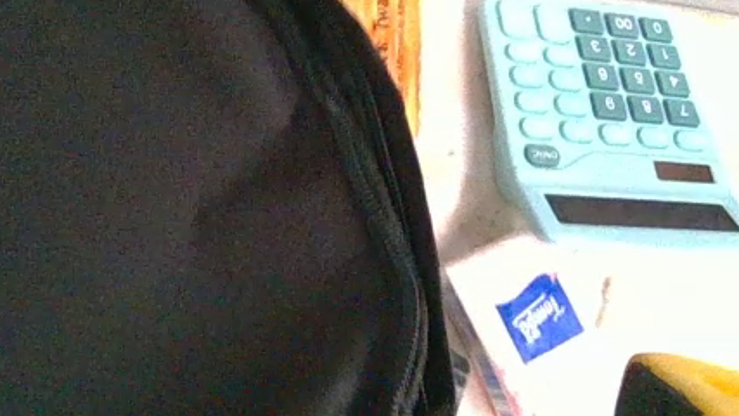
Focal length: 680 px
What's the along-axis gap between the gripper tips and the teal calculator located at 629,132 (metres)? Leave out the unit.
0.233

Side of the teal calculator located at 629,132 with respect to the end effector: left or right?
right

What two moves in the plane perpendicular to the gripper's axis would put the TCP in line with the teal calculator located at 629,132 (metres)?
right: 0.161; down: 0.073

